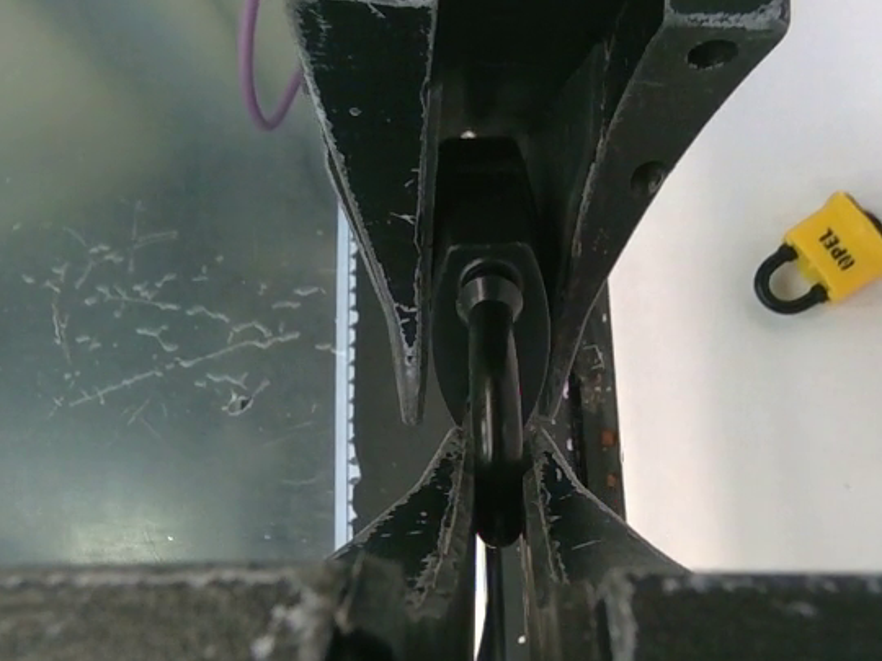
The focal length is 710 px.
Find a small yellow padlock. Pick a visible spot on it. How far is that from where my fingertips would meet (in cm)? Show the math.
Where the fingertips would meet: pixel (498, 441), depth: about 14.9 cm
Small yellow padlock: pixel (840, 250), depth: about 34.6 cm
Forward = object depth - fingertip depth = 34.6 - 14.9 = 19.7 cm
Right of the fingertips: about 16.7 cm
Down from the fingertips: about -7.0 cm
Distance = sqrt(forward^2 + right^2 + down^2) = sqrt(19.7^2 + 16.7^2 + (-7.0)^2) = 26.8 cm
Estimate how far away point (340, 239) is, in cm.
41.5
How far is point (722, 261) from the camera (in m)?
0.378
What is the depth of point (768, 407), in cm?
35.5
